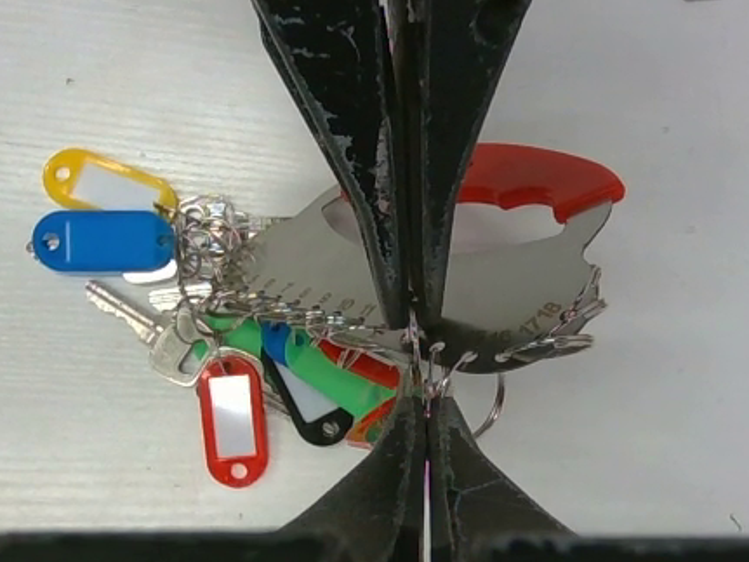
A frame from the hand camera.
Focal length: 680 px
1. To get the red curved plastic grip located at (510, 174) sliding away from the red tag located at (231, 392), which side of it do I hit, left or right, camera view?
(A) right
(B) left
B
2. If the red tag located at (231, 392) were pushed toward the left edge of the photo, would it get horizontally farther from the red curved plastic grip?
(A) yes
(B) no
A
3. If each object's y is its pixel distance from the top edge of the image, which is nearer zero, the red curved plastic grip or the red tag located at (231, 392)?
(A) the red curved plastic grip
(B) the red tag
A
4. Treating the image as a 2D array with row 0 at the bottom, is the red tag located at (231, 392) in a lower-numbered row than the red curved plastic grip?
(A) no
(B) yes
B
